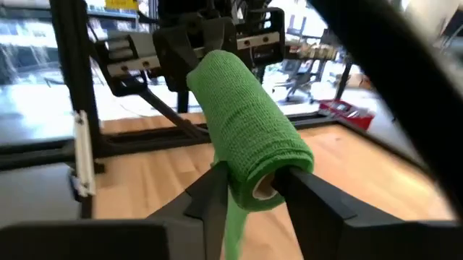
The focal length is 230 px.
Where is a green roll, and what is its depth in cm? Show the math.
Location: (257, 141)
Edges: (216, 156), (300, 138)
Apparent span = √((300 - 216)² + (156 - 138)²) = 86 px
Actual span ≈ 4.2 cm
Depth = focal length × actual span / apparent span = 230 × 4.2 / 86 = 11.2 cm
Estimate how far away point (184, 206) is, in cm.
6.5
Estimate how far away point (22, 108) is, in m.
2.194
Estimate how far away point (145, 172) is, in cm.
46.1
